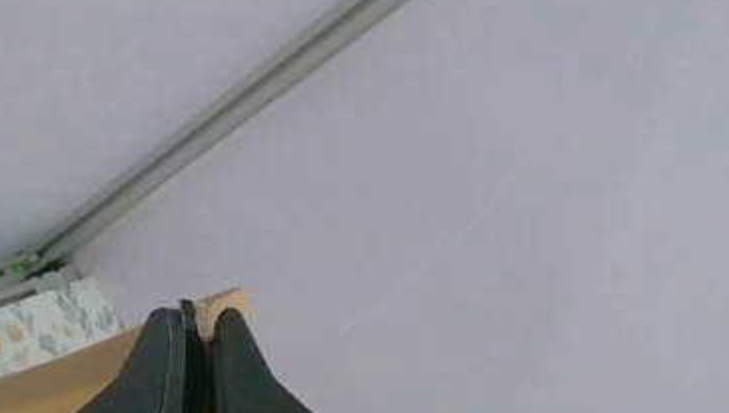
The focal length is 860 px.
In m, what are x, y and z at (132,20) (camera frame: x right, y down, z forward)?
(-0.143, -0.115, 0.515)

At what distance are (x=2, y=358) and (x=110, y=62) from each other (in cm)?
36.2

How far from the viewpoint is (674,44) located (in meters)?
0.692

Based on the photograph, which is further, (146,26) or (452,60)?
(452,60)

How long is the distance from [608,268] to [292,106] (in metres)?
0.308

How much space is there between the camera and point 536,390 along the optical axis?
77.8 centimetres

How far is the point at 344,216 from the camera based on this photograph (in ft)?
2.666

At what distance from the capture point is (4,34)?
0.427 m

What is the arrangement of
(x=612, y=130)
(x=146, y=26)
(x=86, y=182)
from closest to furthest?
(x=146, y=26) < (x=612, y=130) < (x=86, y=182)

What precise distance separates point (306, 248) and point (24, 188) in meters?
0.273

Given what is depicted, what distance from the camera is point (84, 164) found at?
2.432 feet

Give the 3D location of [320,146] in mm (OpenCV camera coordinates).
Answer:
(-44, -56, 809)

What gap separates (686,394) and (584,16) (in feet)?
1.022

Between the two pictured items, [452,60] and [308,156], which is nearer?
[452,60]

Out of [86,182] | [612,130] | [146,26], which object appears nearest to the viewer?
[146,26]

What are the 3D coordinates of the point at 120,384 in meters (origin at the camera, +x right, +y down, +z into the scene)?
(-0.029, 0.021, 0.100)

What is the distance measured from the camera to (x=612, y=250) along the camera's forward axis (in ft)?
2.413

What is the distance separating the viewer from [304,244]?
832 millimetres

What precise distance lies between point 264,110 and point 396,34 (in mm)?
146

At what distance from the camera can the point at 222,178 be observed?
0.849 meters

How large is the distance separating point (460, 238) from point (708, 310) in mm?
198

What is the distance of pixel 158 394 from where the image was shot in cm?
9.7

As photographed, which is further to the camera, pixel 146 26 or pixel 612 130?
pixel 612 130
